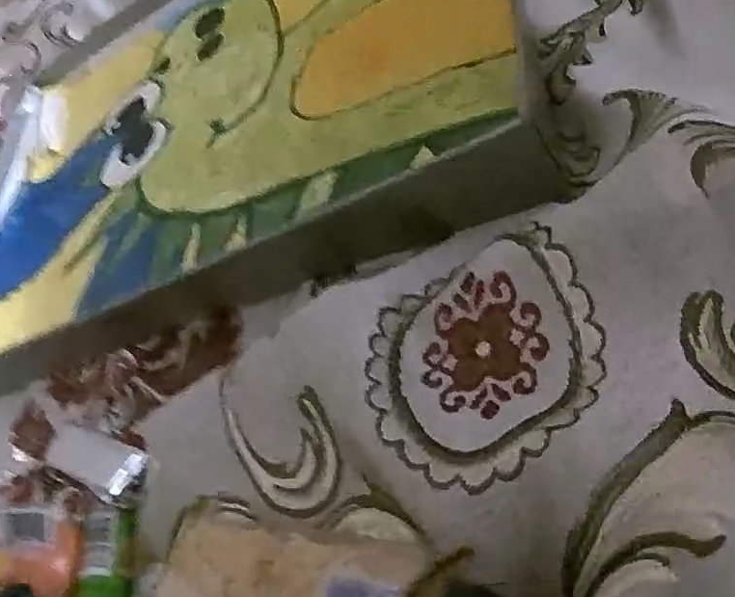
> Can you tell me which is farther away, the point at column 104, row 293 or the point at column 475, row 315? Format: JSON
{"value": "point at column 104, row 293"}
> What's farther from the viewpoint: the point at column 421, row 120 or the point at column 445, row 389? Format: JSON
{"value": "point at column 421, row 120"}
> How far away does the point at column 558, row 571 sit from the point where this was shot, in cm? Round it. Format: JSON
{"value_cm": 13}
> Estimate how far from the lens the point at column 396, row 470 is. [cm] Round it. Format: JSON
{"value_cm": 17}
> Q: distance between the point at column 558, row 571 and the point at column 330, row 521, in cm? Round it. Format: JSON
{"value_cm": 7}
> What distance is there between the point at column 104, row 293 and the point at column 396, row 470, in cm? Round it. Format: JSON
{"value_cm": 23}
